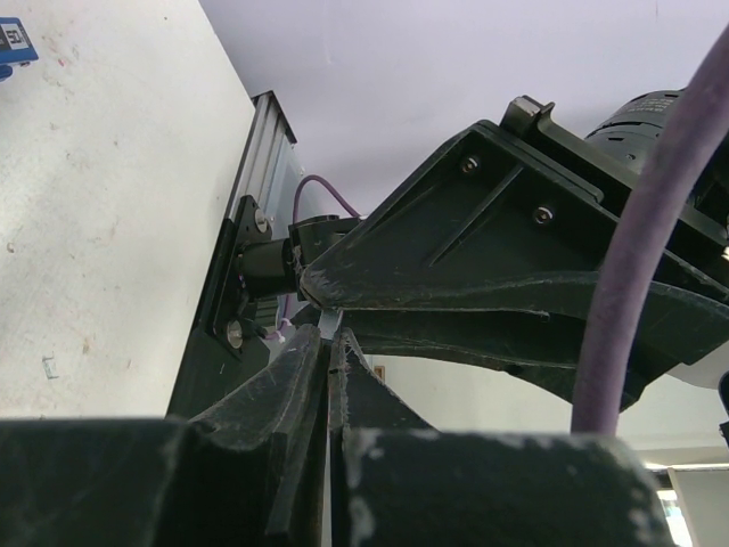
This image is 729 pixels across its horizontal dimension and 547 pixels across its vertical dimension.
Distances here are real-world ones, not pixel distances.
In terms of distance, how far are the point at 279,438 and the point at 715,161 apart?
205mm

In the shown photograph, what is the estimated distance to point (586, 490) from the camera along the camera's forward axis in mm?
31

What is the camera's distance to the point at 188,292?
451 mm

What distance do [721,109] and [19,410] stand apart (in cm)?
33.7

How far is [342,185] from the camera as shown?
2.768 feet

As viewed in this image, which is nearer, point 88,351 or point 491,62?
point 88,351

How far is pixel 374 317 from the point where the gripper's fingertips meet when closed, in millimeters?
20

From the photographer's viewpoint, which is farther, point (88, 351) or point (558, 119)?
point (558, 119)

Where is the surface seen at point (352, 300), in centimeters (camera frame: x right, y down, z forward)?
(-0.3, 0.8, 13.9)

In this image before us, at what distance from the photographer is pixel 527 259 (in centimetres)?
15.1

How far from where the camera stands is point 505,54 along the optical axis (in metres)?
0.656

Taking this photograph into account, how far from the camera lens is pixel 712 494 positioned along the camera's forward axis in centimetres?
227.6

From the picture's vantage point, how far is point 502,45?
25.47 inches

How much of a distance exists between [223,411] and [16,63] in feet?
0.962

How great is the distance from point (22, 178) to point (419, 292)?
0.287 m

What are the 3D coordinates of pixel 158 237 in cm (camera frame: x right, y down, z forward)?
(-17.9, -3.1, 42.2)

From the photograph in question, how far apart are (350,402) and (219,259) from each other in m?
0.453

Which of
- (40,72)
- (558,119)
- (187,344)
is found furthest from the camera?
(558,119)

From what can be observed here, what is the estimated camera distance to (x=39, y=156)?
0.314 metres

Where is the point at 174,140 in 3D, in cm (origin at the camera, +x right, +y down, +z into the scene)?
(-18.3, -12.8, 46.8)

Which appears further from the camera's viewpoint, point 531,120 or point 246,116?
point 246,116

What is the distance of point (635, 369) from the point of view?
6.89 inches

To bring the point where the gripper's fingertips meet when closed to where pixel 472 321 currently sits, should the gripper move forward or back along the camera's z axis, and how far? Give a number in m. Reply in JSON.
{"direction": "forward", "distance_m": 0.022}

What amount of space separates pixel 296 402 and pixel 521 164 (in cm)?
10.9

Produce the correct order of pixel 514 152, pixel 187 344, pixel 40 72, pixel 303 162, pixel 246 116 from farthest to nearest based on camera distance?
pixel 303 162 → pixel 246 116 → pixel 187 344 → pixel 40 72 → pixel 514 152

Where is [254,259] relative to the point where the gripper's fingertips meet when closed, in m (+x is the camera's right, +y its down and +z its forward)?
(-0.106, -0.034, 0.374)

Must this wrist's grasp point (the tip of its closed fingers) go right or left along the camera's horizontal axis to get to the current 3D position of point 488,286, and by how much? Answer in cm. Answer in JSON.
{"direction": "right", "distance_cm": 4.7}
